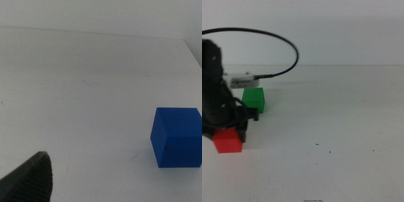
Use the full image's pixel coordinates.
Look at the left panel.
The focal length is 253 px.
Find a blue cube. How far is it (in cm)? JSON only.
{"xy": [179, 137], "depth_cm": 27.1}
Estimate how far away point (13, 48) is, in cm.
51.1
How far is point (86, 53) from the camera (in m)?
0.530
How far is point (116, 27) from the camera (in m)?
0.615
